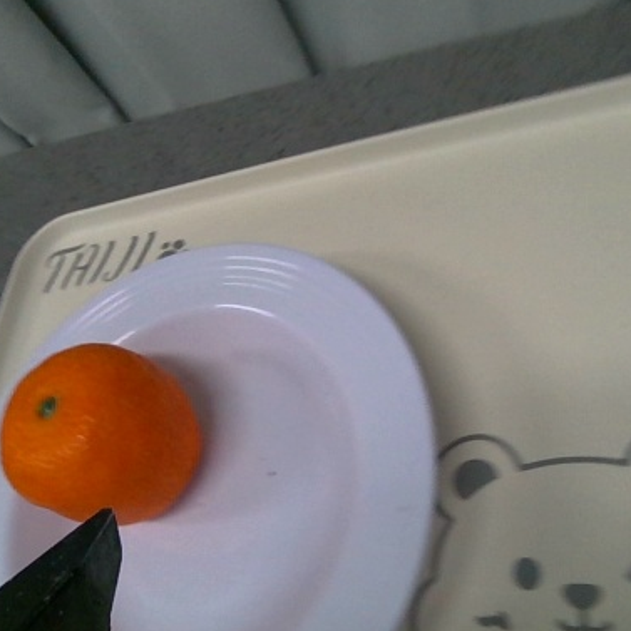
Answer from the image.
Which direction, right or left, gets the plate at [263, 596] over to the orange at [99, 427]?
Left
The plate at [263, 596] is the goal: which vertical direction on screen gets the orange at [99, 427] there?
Down
